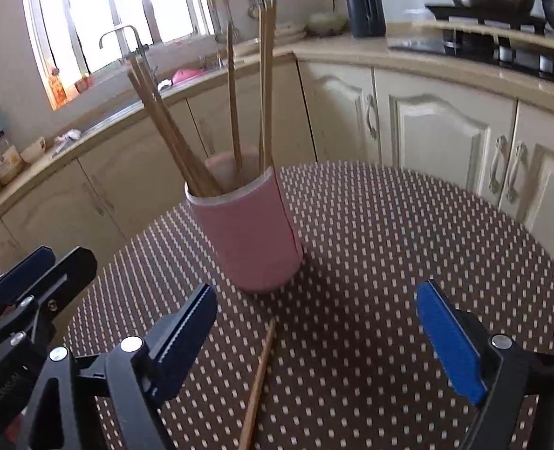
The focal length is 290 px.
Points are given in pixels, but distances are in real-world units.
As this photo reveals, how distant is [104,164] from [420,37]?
1217mm

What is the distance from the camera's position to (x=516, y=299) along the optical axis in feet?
0.594

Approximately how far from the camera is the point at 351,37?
99.7 cm

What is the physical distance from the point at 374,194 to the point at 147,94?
0.281m

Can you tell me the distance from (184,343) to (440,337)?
0.086 m

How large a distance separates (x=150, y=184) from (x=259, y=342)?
88.1 cm

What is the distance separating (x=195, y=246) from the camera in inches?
14.09

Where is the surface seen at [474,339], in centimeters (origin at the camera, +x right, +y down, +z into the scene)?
(5.7, 3.6, 6.7)

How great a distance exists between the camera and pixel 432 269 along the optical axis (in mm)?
238

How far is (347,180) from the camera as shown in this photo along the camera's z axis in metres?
0.377

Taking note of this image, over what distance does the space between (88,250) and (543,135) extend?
2.104 feet

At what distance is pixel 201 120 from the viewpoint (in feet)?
3.074

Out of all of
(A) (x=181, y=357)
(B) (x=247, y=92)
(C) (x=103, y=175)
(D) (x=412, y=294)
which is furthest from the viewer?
(B) (x=247, y=92)

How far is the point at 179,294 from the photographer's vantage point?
0.303 m

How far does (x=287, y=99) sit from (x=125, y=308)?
37.97 inches

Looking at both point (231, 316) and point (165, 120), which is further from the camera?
point (231, 316)

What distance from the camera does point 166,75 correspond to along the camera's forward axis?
4.079ft

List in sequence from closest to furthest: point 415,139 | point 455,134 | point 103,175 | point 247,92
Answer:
point 455,134 → point 415,139 → point 103,175 → point 247,92

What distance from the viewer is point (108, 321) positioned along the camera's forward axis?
296 mm

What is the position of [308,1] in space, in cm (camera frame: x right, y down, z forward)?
(13.9, -131.4, 131.7)

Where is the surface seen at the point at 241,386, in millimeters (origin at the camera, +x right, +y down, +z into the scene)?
(-33, 133, 209)

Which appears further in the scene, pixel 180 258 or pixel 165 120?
pixel 180 258

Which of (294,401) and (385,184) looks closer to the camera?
(294,401)
